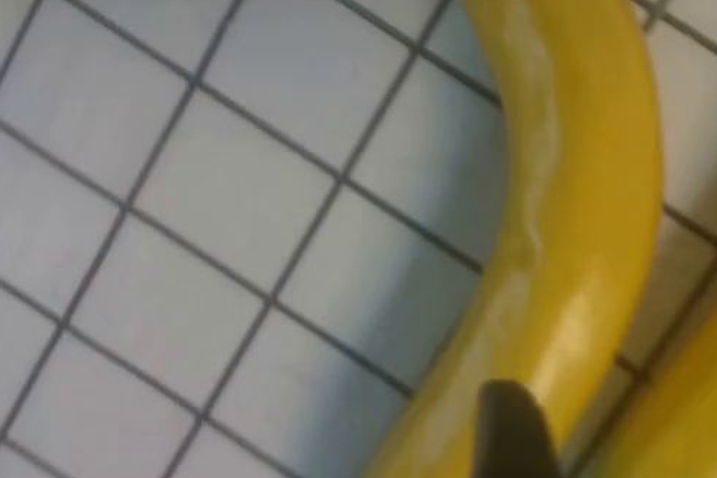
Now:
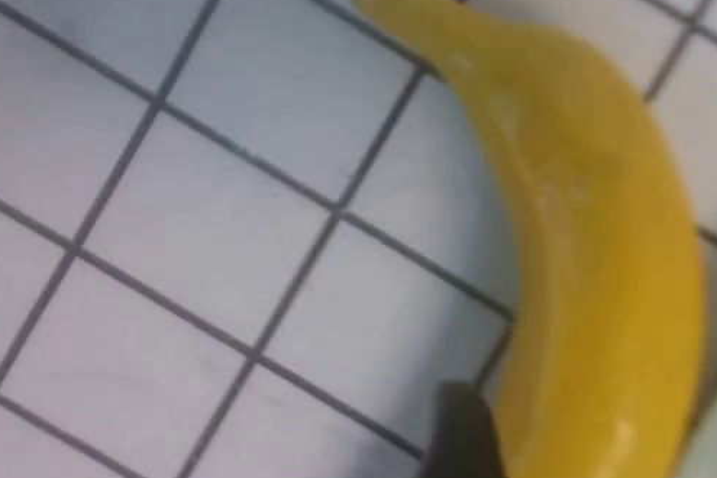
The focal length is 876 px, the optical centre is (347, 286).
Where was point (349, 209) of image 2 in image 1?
[673, 8]
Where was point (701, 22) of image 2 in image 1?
out of view
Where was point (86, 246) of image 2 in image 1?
[424, 43]
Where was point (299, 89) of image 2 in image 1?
out of view
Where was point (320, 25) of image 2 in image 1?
out of view
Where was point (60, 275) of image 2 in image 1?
[400, 69]
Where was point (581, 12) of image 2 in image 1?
out of view
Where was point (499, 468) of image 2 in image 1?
on the gripper
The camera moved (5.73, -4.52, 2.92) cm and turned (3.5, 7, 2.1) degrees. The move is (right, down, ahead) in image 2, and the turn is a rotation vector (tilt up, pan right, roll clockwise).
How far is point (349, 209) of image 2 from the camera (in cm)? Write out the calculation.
Same point in image 1: (673, 8)
Lens distortion: small
With the camera's turn undone = (673, 8) rotated by (-3.5, -7, -2.1) degrees = (543, 65)
Parallax in x = 543 − 349 = 194 px
Pixels from centre = 543 − 347 = 196 px
Depth = (focal length × move right − pixels from centre × move ahead) ÷ parallax = (876 × 5.73 − 196 × 2.92) ÷ 194 = (5019.48 − 572.32) ÷ 194 = 4447.16 ÷ 194 = 22.9 cm
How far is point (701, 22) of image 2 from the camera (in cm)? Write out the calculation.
Same point in image 1: out of view, so can't triangulate
Estimated depth ≈ 23.6 cm
